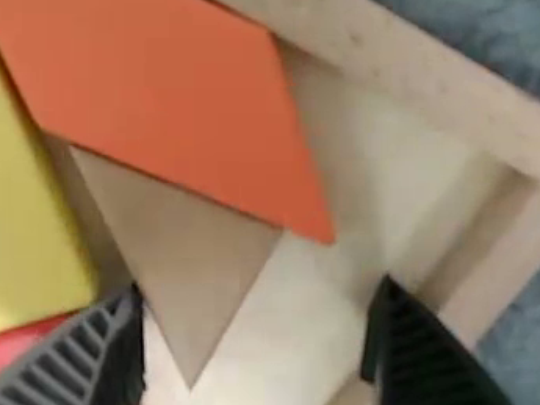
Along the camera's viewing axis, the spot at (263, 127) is 4 in out.
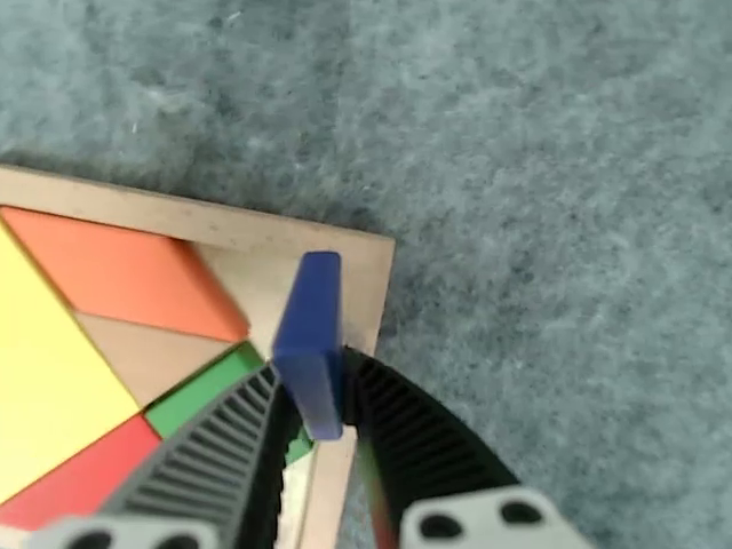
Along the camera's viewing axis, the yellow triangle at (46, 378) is 6 in out.
